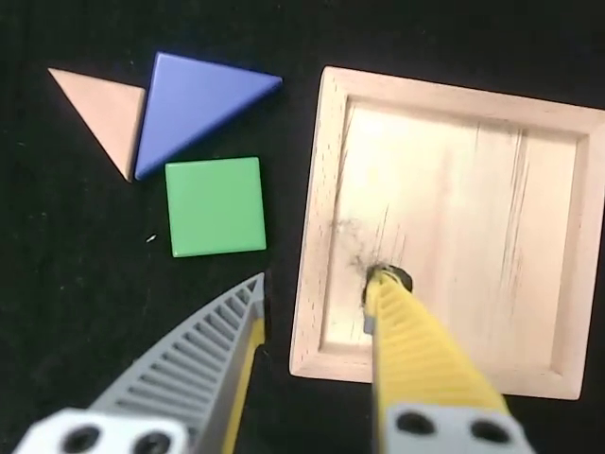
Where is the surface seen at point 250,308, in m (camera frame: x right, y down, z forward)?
(-0.011, 0.023, 0.113)

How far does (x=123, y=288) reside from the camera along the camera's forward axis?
0.540ft

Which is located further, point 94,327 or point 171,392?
point 94,327

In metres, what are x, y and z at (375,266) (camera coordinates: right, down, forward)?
(0.033, 0.018, 0.171)

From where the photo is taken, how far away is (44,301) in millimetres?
163

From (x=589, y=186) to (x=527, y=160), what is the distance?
0.03 meters

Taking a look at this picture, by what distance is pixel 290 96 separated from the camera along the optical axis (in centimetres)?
17.1

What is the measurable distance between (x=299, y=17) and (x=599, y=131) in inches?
5.09

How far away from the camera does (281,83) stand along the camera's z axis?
0.17m

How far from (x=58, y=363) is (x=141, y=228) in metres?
0.06

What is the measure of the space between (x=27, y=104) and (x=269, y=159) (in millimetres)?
93

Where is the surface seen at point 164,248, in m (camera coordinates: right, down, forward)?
(-0.049, 0.010, 0.165)

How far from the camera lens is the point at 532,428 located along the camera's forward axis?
178mm

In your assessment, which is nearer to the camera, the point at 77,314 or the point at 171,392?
the point at 171,392

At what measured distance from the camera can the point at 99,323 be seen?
16.4 centimetres

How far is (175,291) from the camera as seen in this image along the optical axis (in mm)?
166

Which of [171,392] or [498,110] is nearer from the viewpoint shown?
[171,392]

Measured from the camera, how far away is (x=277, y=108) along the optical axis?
0.17 metres

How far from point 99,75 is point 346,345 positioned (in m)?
0.14

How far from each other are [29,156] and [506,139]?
0.18 m

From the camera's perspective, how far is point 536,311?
0.17 m
